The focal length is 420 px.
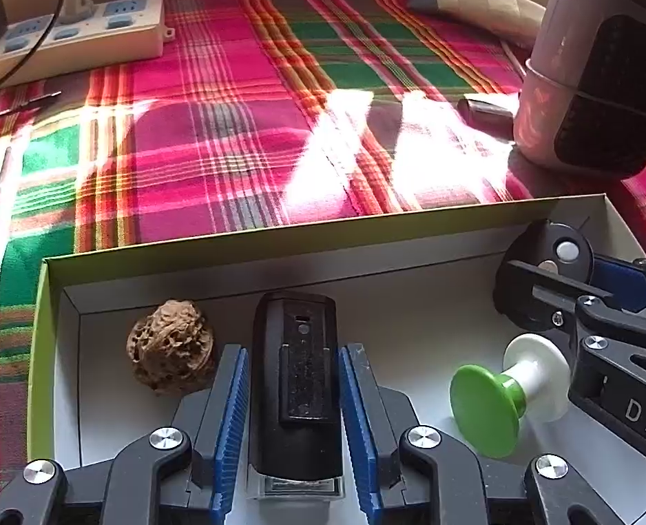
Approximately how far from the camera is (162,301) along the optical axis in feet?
0.472

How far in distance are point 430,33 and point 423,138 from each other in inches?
7.22

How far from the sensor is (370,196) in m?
0.199

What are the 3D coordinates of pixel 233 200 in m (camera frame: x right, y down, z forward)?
(-0.040, -0.027, 0.185)

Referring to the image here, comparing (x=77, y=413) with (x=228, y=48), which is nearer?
(x=77, y=413)

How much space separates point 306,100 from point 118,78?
125 millimetres

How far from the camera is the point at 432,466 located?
0.236ft

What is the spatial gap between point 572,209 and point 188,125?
0.656ft

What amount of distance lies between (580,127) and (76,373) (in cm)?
26.6

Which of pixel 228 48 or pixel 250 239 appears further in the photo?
pixel 228 48

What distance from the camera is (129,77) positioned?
0.237m

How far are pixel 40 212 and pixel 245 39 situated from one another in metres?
0.203

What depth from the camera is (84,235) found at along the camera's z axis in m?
0.162

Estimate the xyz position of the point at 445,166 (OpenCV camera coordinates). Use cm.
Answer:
(6.7, -5.2, 22.2)

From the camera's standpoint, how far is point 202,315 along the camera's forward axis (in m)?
0.128

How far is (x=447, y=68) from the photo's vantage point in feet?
0.989

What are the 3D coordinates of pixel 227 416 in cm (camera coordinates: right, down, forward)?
(-2.1, 3.4, 8.8)

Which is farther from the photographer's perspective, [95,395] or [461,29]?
[461,29]

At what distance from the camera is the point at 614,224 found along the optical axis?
0.170 metres

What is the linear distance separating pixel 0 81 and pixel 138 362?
0.251m

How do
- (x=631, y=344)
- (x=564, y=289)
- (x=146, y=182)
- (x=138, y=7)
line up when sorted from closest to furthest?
(x=631, y=344) → (x=564, y=289) → (x=146, y=182) → (x=138, y=7)

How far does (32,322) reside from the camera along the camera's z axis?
134 millimetres

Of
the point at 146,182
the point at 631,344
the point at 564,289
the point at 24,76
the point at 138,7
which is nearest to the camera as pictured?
the point at 631,344
